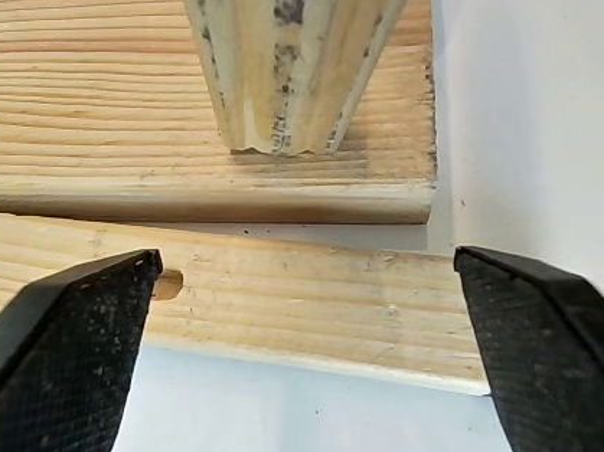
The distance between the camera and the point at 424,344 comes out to 11.7 centimeters.
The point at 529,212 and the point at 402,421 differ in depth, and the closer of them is the point at 402,421.
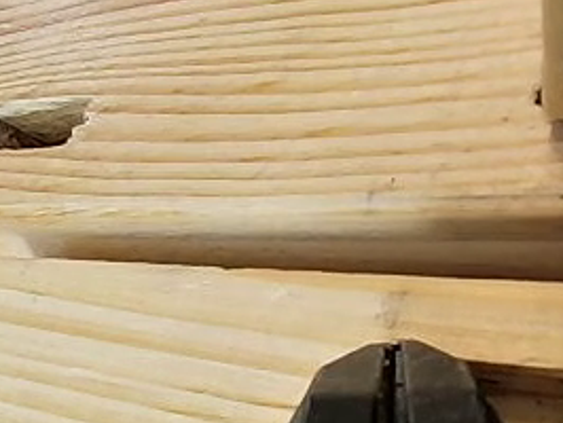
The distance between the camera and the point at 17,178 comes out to 15.8 centimeters.
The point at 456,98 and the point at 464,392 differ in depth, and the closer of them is the point at 464,392.
